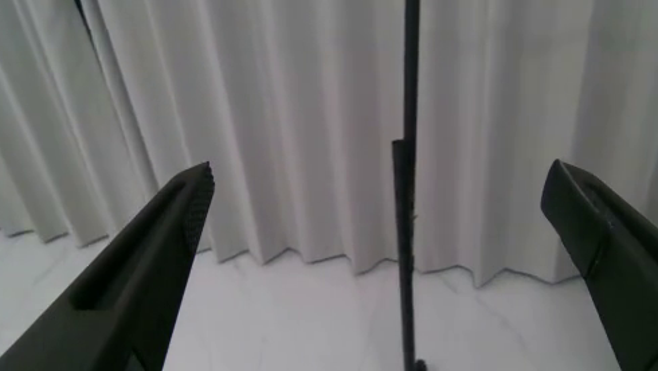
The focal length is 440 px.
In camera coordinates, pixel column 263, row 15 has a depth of 125.4 cm.
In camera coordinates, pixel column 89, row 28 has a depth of 144.5 cm.
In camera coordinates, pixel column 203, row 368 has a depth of 123.7 cm.
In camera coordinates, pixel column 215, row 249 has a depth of 164.0 cm.
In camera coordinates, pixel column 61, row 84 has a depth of 147.2 cm.
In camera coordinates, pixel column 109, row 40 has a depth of 141.2 cm.
